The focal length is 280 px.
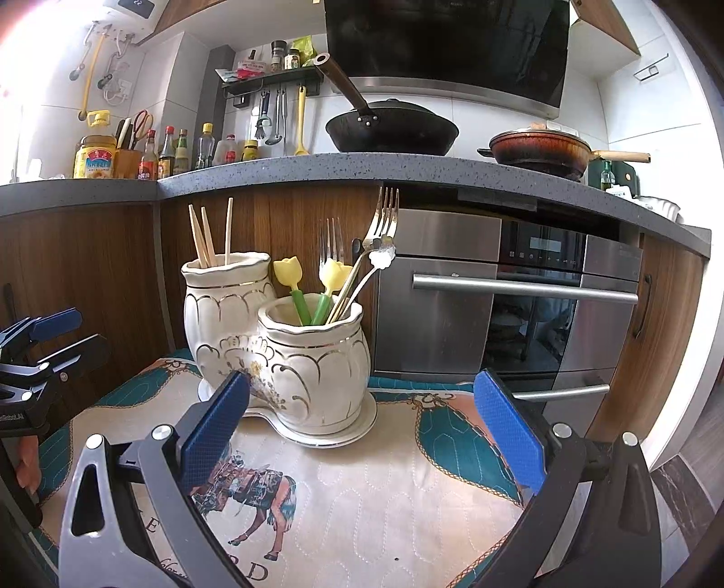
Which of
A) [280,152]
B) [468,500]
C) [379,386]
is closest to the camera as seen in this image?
[468,500]

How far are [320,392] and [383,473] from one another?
0.280ft

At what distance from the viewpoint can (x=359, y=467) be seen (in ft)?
0.628

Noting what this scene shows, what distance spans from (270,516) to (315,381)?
10.7 centimetres

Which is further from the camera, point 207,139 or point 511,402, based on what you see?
point 207,139

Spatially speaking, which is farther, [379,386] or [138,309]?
[138,309]

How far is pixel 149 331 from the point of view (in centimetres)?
47.1

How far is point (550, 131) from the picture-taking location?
47.0cm

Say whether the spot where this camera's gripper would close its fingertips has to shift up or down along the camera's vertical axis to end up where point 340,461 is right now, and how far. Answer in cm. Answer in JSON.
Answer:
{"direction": "down", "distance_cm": 9.7}

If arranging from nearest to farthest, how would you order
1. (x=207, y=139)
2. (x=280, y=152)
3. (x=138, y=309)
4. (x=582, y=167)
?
(x=138, y=309) → (x=582, y=167) → (x=207, y=139) → (x=280, y=152)

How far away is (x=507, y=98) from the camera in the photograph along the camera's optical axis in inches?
28.47

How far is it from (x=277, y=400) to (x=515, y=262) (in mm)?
414

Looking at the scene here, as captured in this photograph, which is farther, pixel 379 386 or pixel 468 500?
pixel 379 386

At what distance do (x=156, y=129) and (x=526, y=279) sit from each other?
1.179 m

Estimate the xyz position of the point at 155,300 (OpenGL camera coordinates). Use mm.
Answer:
(-442, -8, -490)

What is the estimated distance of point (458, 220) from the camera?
0.409 m

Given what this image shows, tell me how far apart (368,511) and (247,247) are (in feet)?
1.446

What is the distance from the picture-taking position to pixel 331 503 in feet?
0.511

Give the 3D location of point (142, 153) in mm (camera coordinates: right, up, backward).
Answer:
(-757, 502, -655)

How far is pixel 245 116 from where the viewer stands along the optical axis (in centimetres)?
89.6

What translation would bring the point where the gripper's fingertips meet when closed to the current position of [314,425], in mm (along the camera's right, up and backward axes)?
(-35, -63, -68)

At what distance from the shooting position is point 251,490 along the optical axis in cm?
16.0

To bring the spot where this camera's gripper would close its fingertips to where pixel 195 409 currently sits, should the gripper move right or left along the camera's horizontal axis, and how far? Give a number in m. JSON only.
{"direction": "left", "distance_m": 0.056}

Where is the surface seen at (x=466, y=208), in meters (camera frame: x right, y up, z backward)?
(0.206, 0.170, -0.488)

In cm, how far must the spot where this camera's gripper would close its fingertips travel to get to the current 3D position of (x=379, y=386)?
18.7

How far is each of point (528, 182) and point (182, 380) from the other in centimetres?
55.9

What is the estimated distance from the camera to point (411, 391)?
0.954 feet
